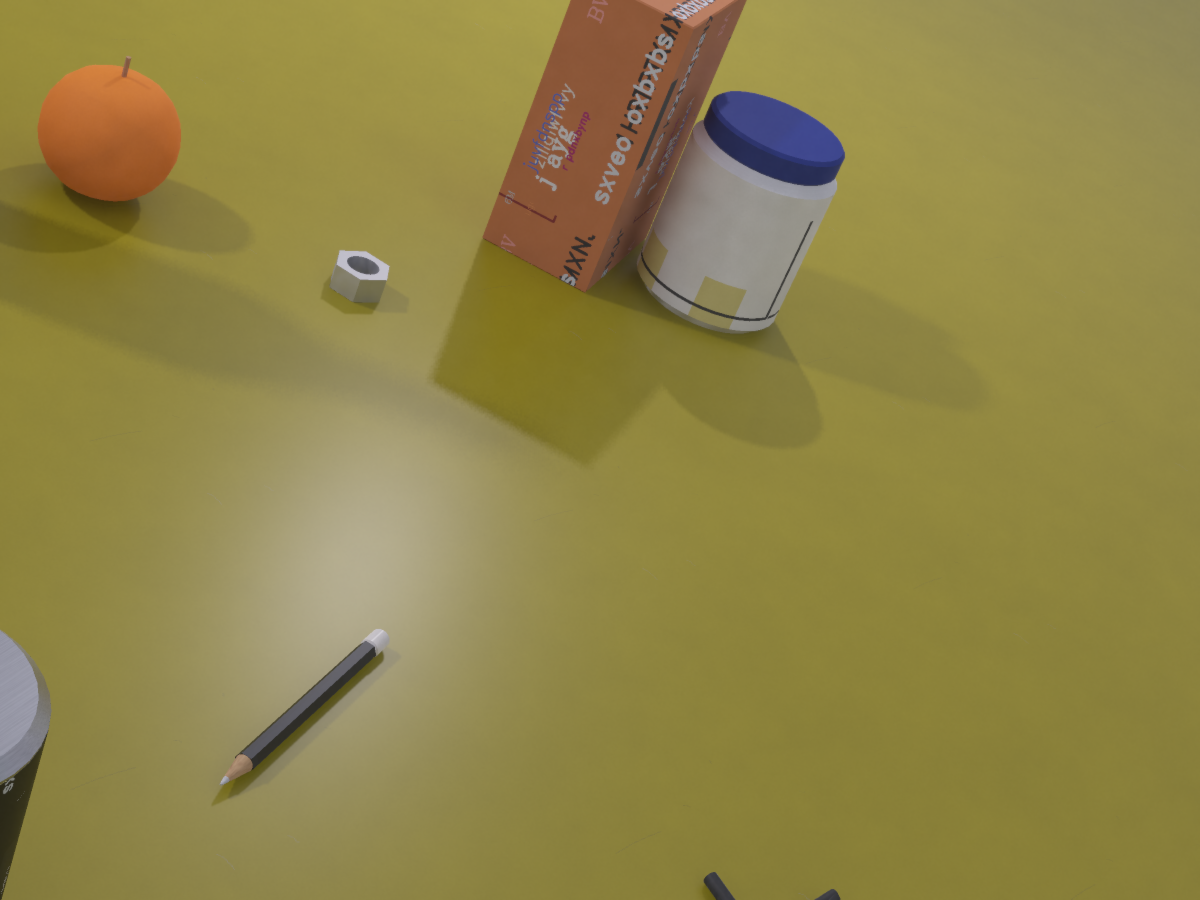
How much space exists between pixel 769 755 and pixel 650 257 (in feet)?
1.21

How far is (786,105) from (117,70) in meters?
0.36

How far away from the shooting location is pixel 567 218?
101.5cm

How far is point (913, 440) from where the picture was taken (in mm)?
1027

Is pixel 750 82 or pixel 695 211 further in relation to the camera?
pixel 750 82

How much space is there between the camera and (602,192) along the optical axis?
1.00 meters

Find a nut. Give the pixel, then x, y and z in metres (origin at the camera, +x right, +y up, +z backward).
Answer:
[359,276], at (-0.118, 0.085, -0.929)

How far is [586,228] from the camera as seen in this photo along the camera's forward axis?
1013 millimetres

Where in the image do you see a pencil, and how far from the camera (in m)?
(307,705), 0.679 m

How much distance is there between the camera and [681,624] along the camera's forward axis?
813 millimetres

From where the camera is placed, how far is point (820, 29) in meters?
1.56

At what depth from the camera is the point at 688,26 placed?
3.111 ft

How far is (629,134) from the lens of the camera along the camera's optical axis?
0.98 meters

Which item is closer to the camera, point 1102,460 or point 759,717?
point 759,717

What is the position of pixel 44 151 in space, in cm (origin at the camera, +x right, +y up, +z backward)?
(-26.4, 14.2, -90.4)

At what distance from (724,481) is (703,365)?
0.353ft

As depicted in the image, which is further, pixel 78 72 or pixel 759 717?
pixel 78 72

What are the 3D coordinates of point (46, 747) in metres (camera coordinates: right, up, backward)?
(-0.183, -0.099, -0.629)

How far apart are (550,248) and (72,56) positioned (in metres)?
0.28
